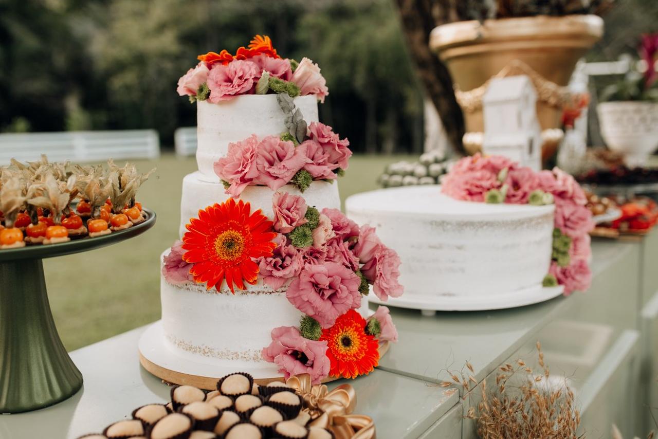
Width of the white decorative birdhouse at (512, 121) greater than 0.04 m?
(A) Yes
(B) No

(A)

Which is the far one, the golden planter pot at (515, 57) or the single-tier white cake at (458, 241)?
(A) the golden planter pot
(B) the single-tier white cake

(A)

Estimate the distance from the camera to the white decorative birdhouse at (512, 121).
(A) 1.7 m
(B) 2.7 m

(A)

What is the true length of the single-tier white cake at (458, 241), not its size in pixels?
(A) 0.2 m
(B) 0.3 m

(B)

